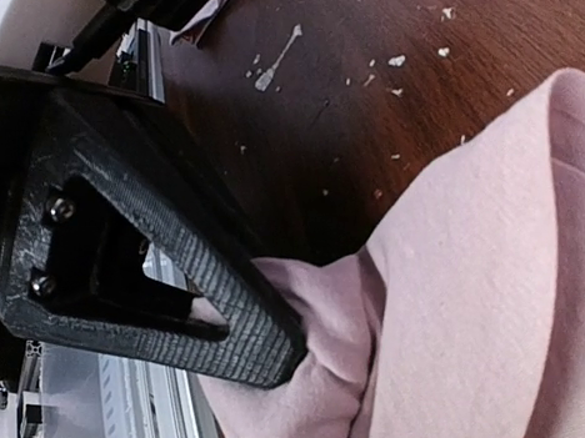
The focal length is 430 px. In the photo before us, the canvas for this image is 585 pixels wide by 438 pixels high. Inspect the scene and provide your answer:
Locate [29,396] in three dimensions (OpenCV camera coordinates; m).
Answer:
(-0.442, 0.296, 0.575)

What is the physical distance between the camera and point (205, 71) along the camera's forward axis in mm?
222

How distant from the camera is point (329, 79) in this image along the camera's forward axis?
5.18 inches

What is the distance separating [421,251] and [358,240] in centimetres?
3.3

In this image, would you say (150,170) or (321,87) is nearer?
(150,170)

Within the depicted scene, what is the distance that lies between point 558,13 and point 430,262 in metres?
0.06

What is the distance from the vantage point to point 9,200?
0.09 m

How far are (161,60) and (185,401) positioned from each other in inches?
10.21

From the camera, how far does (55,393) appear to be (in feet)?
1.35

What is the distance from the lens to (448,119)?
0.09 metres

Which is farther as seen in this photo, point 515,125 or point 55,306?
point 55,306

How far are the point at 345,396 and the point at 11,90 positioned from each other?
0.10m

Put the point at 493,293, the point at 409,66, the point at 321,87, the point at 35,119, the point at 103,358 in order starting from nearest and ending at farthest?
the point at 493,293, the point at 35,119, the point at 409,66, the point at 321,87, the point at 103,358

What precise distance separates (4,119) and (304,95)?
0.313 feet

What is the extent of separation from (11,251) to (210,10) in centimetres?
19.3

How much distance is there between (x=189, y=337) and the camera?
0.09 meters

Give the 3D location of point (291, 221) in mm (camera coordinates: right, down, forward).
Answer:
(0, 1, 131)

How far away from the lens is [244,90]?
0.585 feet

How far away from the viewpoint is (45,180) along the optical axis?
0.273 feet

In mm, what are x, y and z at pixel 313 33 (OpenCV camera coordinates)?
(8, -68, 145)

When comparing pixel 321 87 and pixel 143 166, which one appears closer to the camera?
pixel 143 166

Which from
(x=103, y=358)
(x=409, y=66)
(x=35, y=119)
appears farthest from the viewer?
(x=103, y=358)

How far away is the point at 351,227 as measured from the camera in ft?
0.36
